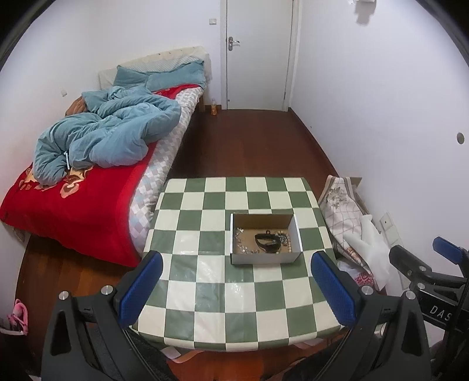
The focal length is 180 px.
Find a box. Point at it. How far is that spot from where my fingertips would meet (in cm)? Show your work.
Where the fingertips would meet: at (235, 245), depth ~ 13.1 cm
Box: at (253, 224), depth ~ 52.0 cm
Forward = object depth - fingertip depth = 52.0 - 13.1 = 38.9 cm
Right of the fingertips ~ 5.0 cm
Down from the fingertips ~ 3.9 cm
Total distance = sqrt(forward**2 + right**2 + down**2) = sqrt(38.9**2 + 5.0**2 + 3.9**2) = 39.4 cm
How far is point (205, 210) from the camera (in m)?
0.580
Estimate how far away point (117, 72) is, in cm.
153.5
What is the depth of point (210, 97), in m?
2.115
